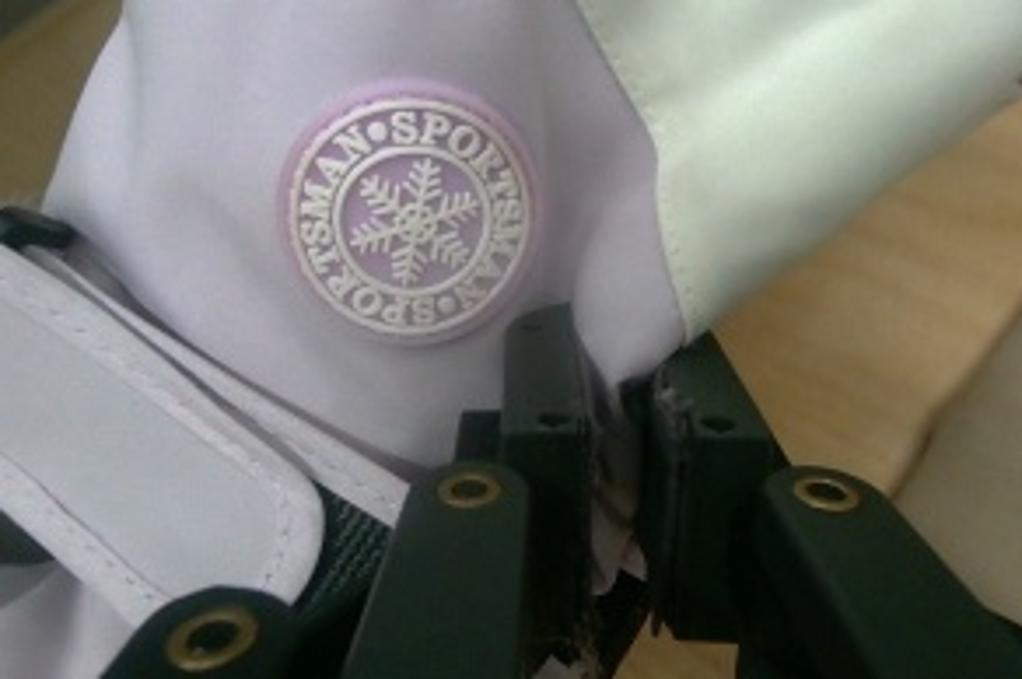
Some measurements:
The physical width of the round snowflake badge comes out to 3 cm.
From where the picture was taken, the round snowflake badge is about 9 cm away.
